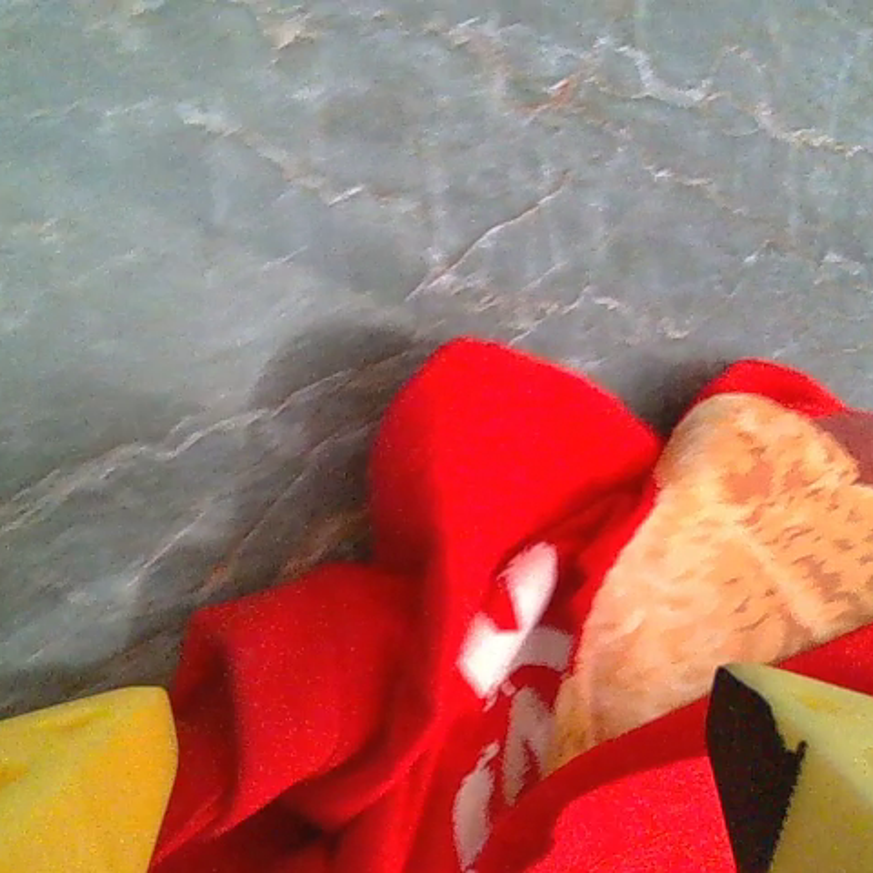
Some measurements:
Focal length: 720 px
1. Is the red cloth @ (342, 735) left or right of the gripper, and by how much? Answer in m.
Left 0.016 m
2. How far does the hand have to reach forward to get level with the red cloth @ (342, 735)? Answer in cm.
1.7 cm
